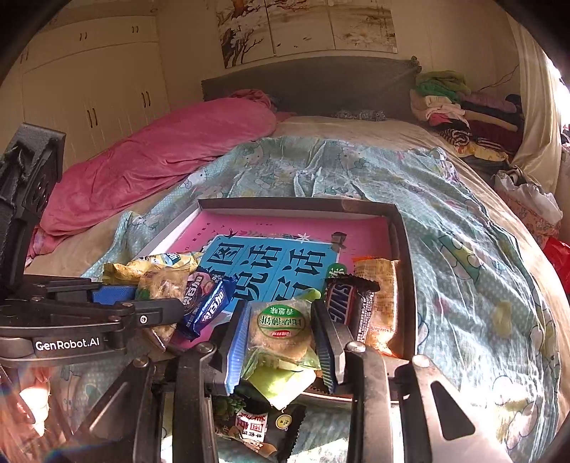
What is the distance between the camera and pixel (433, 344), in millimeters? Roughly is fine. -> 133 millimeters from the camera.
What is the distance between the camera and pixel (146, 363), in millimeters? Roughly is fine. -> 61 millimeters from the camera.
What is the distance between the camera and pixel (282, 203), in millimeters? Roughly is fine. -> 297 millimeters from the camera.
